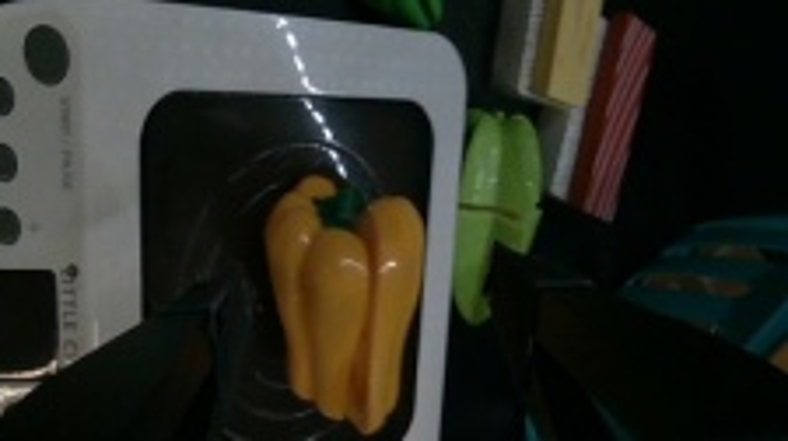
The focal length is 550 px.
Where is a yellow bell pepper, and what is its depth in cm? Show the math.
Pixel: (348, 274)
Edge pixels: (278, 304), (415, 304)
Size in pixels = 415 - 278 = 137 px
Physical size ≈ 4.5 cm
Depth = focal length × physical size / size in pixels = 550 × 4.5 / 137 = 18.1 cm
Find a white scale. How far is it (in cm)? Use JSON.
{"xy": [103, 155], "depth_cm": 16.4}
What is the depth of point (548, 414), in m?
0.12
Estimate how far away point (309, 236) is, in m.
0.18
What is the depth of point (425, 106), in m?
0.22
